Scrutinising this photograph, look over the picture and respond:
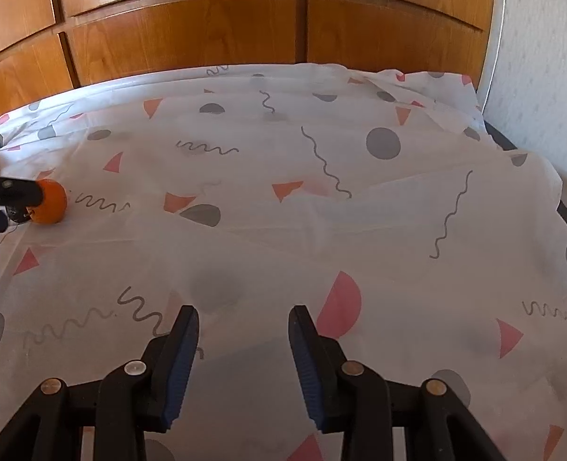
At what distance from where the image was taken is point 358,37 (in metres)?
0.38

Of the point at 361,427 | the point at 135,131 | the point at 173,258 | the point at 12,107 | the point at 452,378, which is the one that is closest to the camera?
the point at 361,427

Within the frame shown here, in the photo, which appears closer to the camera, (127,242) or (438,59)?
(127,242)

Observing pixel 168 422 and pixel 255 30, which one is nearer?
pixel 168 422

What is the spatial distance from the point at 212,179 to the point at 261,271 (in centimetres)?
10.2

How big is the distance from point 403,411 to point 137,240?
181 millimetres

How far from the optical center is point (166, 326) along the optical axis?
138 mm

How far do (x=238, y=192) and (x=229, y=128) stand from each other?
105 mm

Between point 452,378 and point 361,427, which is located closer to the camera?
point 361,427

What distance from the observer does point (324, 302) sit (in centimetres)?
15.0

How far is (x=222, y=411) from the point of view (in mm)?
108

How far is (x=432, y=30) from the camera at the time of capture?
0.37m

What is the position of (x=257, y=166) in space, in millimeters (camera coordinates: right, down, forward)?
(-21, -54, 241)

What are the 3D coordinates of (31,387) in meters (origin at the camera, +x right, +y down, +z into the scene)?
(-0.134, 0.088, 0.094)

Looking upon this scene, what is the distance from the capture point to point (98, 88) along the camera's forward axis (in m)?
0.35

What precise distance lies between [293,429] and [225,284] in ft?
0.28

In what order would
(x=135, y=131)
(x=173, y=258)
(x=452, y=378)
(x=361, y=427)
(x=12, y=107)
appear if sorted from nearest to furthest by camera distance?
(x=361, y=427), (x=452, y=378), (x=173, y=258), (x=135, y=131), (x=12, y=107)

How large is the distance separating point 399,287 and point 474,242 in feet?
0.29

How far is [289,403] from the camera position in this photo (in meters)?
0.11

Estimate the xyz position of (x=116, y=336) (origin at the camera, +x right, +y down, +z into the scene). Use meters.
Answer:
(-0.089, 0.058, 0.130)

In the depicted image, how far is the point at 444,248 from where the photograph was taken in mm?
187

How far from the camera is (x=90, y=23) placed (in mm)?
289

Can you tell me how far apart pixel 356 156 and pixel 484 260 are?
13.4cm
